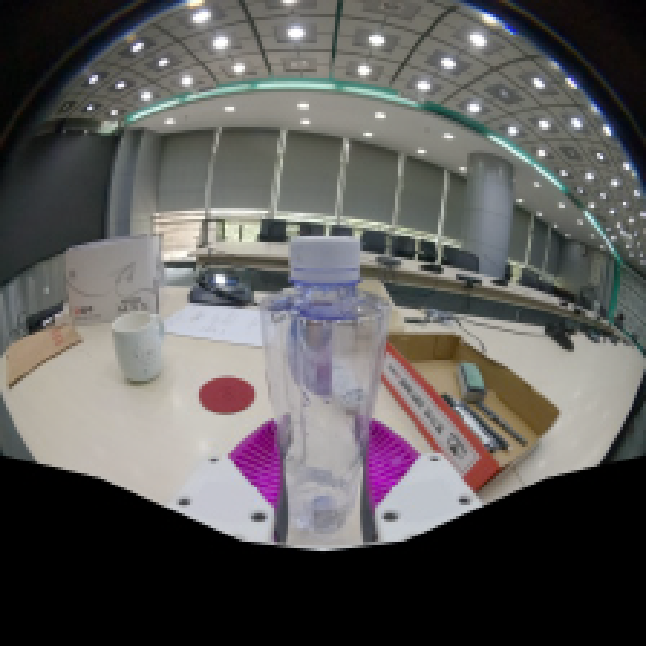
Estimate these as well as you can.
[INFO] the white cup or the spot at 197,125 farther away: the spot at 197,125
[INFO] the spot at 171,483 camera depth: 196 millimetres
[INFO] the red round coaster camera distance: 360 millimetres
[INFO] white card stand in view: yes
